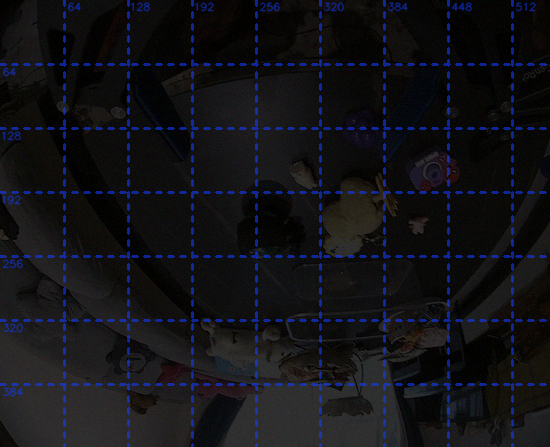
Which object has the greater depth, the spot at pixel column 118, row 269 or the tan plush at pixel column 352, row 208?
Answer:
I'd go with the spot at pixel column 118, row 269.
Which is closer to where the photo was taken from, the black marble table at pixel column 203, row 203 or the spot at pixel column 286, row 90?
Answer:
That would be the spot at pixel column 286, row 90.
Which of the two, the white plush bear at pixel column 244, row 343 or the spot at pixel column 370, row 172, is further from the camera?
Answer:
The white plush bear at pixel column 244, row 343 is the more distant one.
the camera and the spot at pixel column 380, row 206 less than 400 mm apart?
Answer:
Yes
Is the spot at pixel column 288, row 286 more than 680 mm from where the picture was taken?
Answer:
No
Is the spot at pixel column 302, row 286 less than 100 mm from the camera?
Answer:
No
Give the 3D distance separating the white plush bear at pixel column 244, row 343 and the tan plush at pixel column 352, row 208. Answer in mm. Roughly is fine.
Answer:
My estimate is 575 mm.
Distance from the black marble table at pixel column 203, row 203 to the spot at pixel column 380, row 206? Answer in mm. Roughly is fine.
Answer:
Approximately 222 mm.
